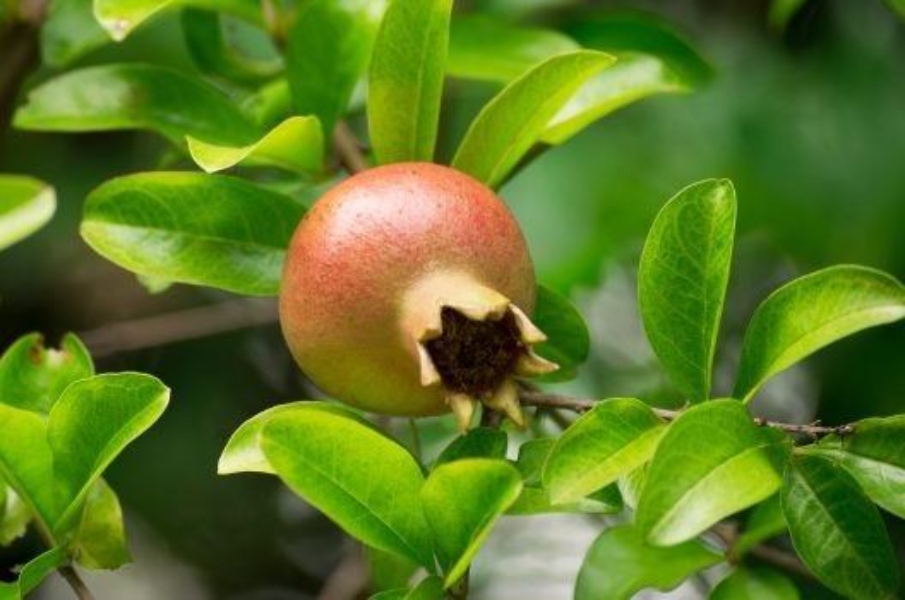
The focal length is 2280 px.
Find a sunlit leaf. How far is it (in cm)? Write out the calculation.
Pixel: (688, 282)
Endpoints: (679, 390), (700, 182)
Apparent size = sqrt((700 - 679)^2 + (390 - 182)^2) = 209 px
Physical size ≈ 4.5 cm
Distance from the camera = focal length * physical size / apparent size = 2280 * 4.5 / 209 = 49.1 cm
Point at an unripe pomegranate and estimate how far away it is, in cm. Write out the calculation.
Pixel: (413, 294)
Endpoints: (314, 208), (520, 410)
Apparent size = sqrt((520 - 314)^2 + (410 - 208)^2) = 289 px
Physical size ≈ 6.0 cm
Distance from the camera = focal length * physical size / apparent size = 2280 * 6.0 / 289 = 47.3 cm
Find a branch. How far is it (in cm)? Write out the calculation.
Pixel: (669, 414)
Endpoints: (521, 396), (851, 431)
Apparent size = sqrt((851 - 521)^2 + (431 - 396)^2) = 332 px
Physical size ≈ 7.1 cm
Distance from the camera = focal length * physical size / apparent size = 2280 * 7.1 / 332 = 48.8 cm
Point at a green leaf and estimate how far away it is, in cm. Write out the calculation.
Pixel: (134, 105)
Endpoints: (28, 96), (256, 129)
Apparent size = sqrt((256 - 28)^2 + (129 - 96)^2) = 230 px
Physical size ≈ 5.9 cm
Distance from the camera = focal length * physical size / apparent size = 2280 * 5.9 / 230 = 58.5 cm
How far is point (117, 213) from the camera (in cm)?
52.3
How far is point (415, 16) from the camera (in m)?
0.519
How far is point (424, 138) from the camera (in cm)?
53.1
